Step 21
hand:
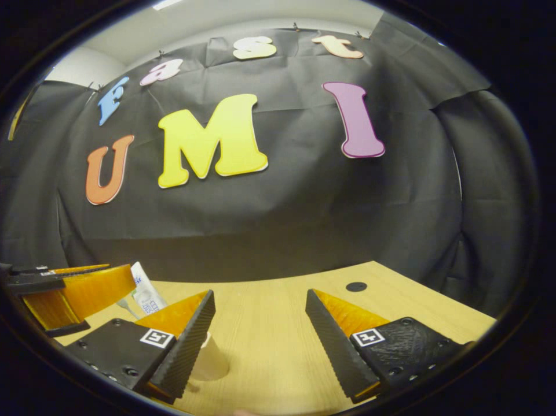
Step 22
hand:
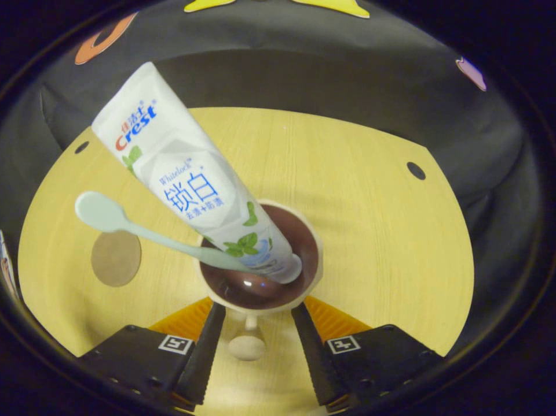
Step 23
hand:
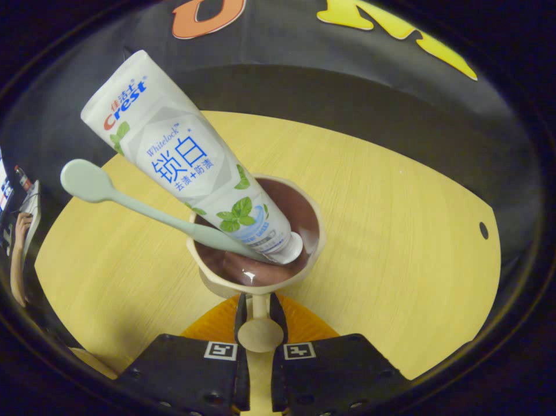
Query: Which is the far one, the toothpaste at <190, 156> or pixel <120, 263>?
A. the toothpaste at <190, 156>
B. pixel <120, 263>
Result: B. pixel <120, 263>
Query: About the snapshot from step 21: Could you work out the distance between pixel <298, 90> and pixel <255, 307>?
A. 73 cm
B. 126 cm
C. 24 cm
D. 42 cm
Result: A. 73 cm
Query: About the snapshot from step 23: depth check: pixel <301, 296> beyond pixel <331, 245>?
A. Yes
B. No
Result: B. No
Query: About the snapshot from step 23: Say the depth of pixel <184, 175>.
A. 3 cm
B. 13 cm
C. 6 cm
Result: C. 6 cm
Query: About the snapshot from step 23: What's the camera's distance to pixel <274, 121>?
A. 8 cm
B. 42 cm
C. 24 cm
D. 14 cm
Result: B. 42 cm
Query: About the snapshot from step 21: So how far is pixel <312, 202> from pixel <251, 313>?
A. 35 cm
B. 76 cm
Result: A. 35 cm
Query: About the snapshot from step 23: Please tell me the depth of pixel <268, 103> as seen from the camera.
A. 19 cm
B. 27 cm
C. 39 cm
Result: C. 39 cm
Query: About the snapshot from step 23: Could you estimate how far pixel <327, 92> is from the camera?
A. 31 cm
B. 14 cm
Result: A. 31 cm
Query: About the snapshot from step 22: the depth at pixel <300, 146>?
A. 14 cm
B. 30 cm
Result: B. 30 cm
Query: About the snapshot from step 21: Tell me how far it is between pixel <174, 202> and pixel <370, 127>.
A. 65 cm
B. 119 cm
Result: A. 65 cm
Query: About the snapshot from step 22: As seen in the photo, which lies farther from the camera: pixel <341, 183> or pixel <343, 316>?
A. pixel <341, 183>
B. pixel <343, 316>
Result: A. pixel <341, 183>
